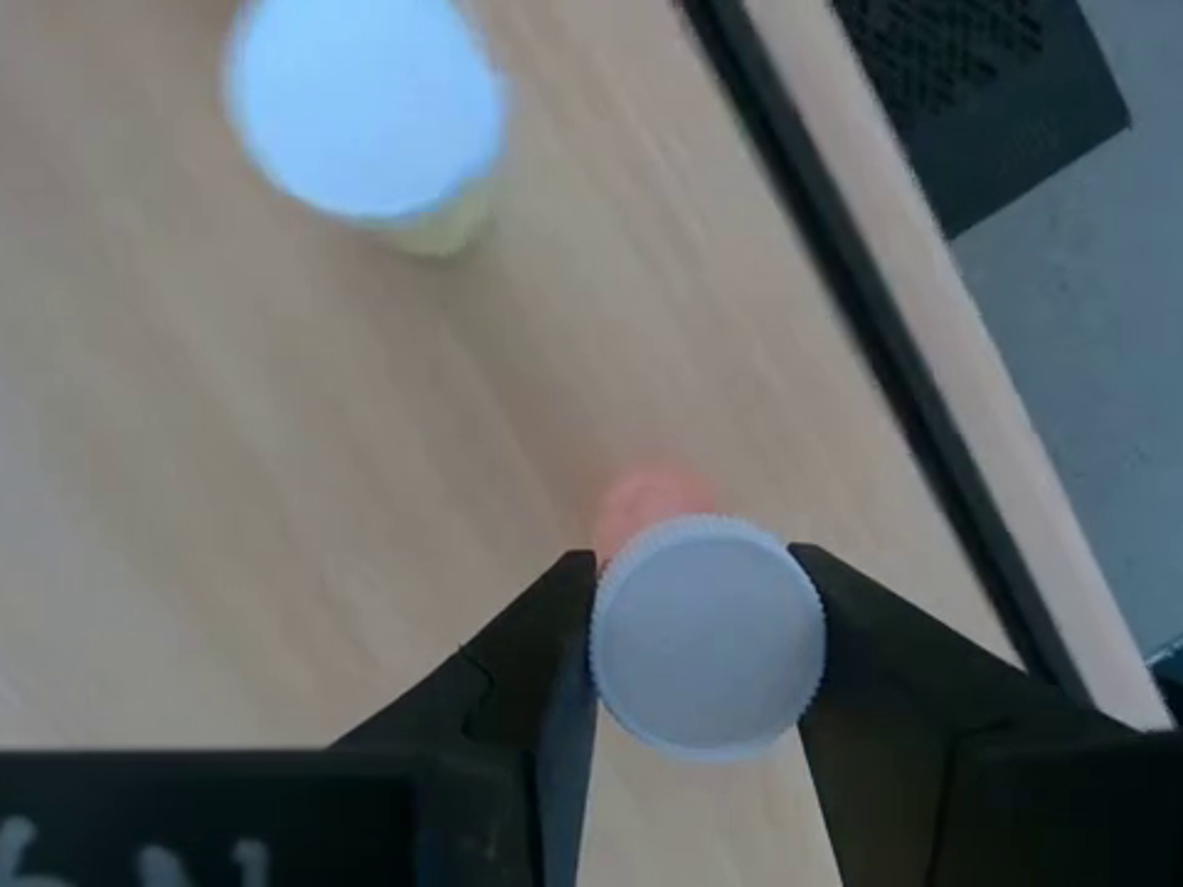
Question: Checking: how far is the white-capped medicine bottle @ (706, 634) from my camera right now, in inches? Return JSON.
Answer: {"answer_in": 3.4}

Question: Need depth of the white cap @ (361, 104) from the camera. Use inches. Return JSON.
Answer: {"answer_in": 3.3}

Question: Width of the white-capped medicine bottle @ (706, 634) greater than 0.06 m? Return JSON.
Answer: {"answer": false}

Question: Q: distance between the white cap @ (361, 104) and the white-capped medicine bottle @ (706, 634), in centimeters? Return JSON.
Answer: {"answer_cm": 6.7}

